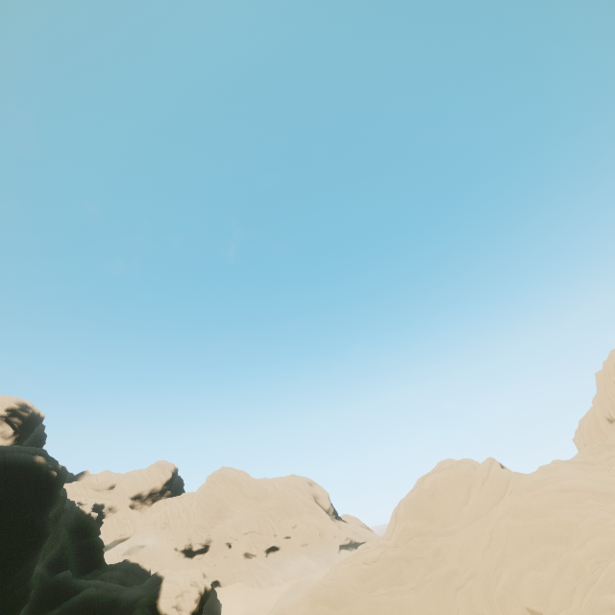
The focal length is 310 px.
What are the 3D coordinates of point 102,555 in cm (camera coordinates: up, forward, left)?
(-3643, 4509, 3009)

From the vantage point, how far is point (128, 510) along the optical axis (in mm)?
76500

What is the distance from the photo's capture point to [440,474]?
70.3 feet

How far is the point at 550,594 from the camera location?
10.8 metres

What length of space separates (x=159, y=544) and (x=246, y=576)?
22.4 m

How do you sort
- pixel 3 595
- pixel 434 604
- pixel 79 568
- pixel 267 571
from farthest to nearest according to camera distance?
1. pixel 267 571
2. pixel 79 568
3. pixel 3 595
4. pixel 434 604

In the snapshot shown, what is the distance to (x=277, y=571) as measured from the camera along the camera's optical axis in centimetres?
5719

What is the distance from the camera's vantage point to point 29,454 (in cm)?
3384

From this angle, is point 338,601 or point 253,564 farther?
point 253,564

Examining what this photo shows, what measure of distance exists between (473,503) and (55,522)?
42.3 m

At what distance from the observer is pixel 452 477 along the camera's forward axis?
20719mm

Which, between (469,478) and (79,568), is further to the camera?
(79,568)

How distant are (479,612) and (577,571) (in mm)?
5392

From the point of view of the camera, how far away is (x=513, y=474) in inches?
674

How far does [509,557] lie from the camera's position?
42.4ft

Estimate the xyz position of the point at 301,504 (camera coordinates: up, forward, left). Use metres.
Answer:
(-45.27, 70.50, 1.43)

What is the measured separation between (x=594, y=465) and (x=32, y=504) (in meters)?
44.2

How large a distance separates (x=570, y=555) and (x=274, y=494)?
247 feet

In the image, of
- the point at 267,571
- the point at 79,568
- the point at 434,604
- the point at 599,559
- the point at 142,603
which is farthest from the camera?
the point at 267,571

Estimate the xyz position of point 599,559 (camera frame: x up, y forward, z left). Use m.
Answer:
(-8.21, 10.01, -9.49)

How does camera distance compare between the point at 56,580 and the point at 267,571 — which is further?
the point at 267,571

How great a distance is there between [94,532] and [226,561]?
95.5 ft

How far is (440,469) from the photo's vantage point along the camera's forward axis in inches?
856
